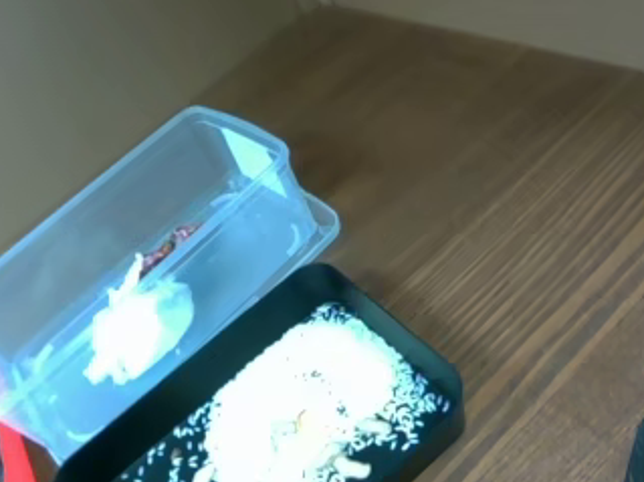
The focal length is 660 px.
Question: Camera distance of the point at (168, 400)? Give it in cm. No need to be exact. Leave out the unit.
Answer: 51

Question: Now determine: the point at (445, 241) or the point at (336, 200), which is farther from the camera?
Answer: point at (336, 200)

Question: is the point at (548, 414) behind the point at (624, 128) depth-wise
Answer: No

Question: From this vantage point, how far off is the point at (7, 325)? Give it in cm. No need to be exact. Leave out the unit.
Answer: 62

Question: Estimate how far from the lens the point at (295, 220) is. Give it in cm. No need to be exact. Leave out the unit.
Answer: 58

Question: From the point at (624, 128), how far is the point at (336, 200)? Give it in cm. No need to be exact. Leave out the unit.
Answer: 26

